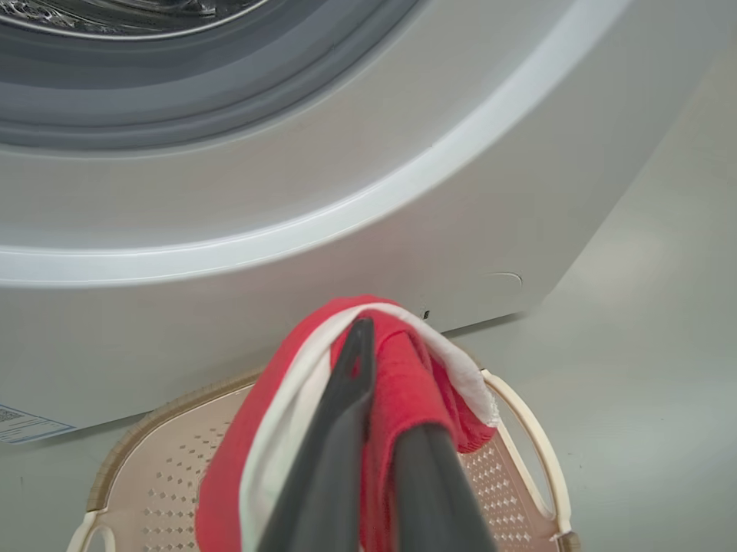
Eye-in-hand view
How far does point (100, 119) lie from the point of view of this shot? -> approximately 17.3 cm
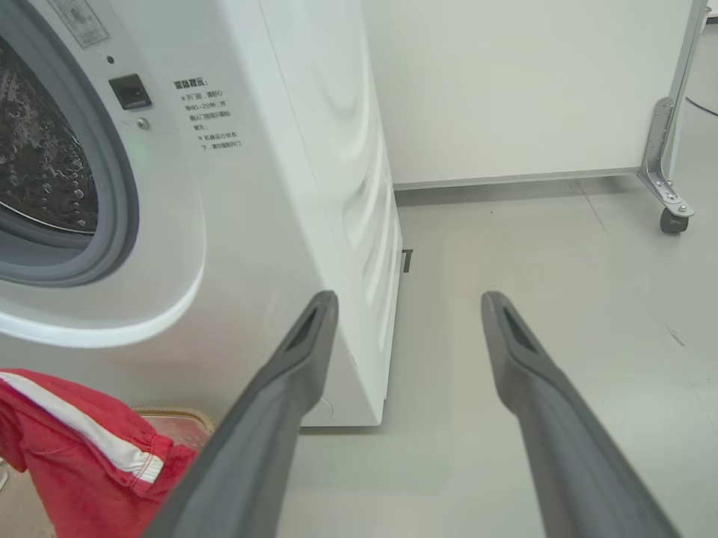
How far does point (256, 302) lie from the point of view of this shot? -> approximately 35.6 cm
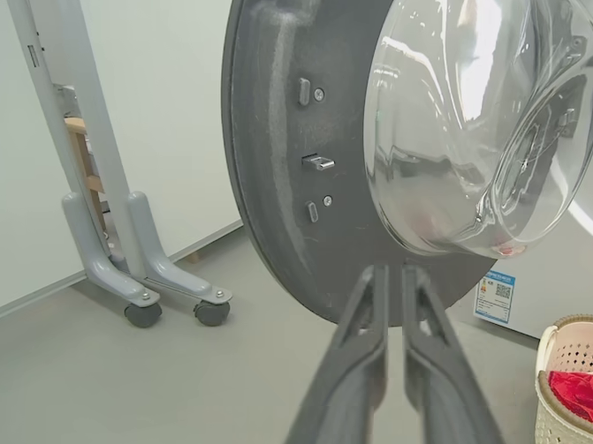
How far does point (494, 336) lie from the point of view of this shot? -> approximately 72.3 cm
